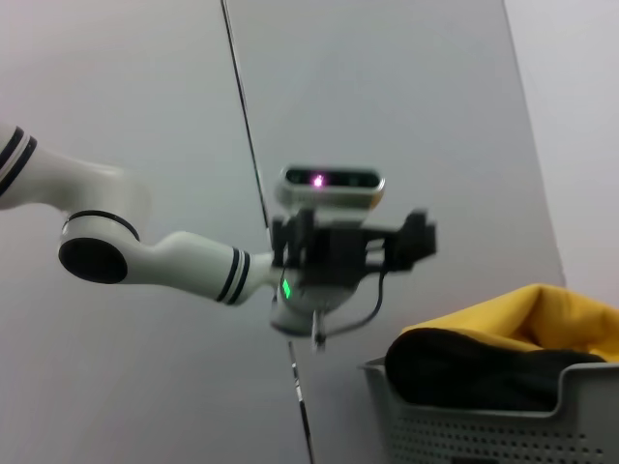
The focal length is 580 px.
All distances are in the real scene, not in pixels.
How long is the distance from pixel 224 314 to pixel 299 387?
135 millimetres

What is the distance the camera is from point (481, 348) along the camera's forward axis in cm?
51.2

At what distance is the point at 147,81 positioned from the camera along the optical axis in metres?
0.779

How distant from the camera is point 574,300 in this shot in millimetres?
551

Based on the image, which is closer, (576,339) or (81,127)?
(576,339)

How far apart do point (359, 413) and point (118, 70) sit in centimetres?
55.2

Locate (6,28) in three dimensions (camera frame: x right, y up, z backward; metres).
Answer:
(-0.402, 0.267, -0.765)

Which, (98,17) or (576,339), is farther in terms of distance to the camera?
(98,17)

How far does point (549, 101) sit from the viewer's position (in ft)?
2.589

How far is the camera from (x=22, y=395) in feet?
2.432

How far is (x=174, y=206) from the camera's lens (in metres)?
0.768

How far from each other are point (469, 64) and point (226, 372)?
534 millimetres

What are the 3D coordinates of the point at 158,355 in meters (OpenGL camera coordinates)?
(-0.200, -0.154, -0.744)

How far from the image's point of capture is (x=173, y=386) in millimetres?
743

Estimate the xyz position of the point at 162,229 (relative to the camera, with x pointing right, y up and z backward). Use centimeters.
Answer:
(-19.9, 0.5, -76.3)

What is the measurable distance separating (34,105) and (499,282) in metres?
0.661

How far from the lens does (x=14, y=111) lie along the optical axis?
759 mm

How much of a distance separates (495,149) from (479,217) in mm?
99

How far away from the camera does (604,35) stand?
0.688 meters

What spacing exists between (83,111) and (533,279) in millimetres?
647
